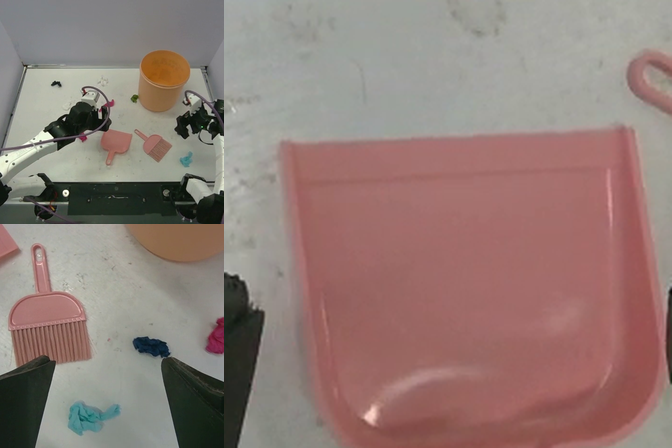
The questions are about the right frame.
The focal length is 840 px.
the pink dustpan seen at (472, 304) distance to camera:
13.2 inches.
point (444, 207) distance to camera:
13.1 inches.
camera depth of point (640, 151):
14.2 inches.
